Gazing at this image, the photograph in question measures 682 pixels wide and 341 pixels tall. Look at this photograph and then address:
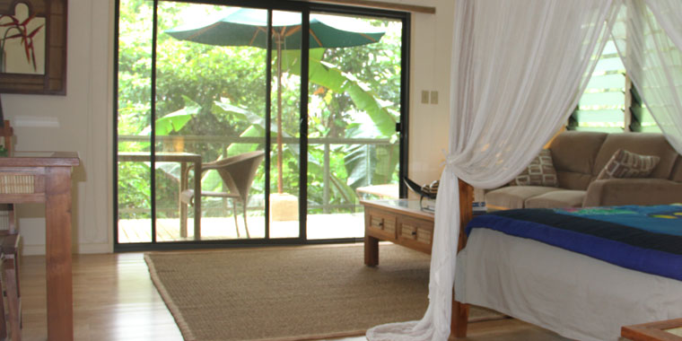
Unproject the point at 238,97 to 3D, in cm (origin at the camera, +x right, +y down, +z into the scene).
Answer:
(-84, -60, 506)

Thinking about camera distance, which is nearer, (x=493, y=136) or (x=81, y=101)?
(x=493, y=136)

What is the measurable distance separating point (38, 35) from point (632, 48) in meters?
3.88

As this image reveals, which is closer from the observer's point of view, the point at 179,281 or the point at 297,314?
the point at 297,314

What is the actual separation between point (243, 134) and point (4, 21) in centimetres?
189

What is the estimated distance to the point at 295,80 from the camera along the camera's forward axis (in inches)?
205

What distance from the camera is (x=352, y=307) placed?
10.7 feet

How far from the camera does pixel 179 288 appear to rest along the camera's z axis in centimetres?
360

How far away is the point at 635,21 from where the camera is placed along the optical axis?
9.04 feet

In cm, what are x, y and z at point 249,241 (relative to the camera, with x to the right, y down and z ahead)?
(-75, 59, 511)

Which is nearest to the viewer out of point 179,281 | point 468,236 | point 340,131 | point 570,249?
point 570,249

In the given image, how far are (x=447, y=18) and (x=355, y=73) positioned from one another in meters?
1.01

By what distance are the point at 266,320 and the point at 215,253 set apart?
72.4 inches

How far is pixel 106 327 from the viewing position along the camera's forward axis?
2.84 meters

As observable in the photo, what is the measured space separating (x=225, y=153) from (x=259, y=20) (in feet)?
3.73

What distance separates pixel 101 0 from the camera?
4.59 m

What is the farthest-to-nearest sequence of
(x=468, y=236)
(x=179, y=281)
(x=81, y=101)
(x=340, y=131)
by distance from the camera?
1. (x=340, y=131)
2. (x=81, y=101)
3. (x=179, y=281)
4. (x=468, y=236)

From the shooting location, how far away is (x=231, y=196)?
5.08 metres

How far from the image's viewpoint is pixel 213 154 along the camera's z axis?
16.4 ft

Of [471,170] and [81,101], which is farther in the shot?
[81,101]

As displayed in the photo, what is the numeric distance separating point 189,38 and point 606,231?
363 cm

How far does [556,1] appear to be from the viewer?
2.36 metres

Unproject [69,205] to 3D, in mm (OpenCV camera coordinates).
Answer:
(-1046, 137, 2381)
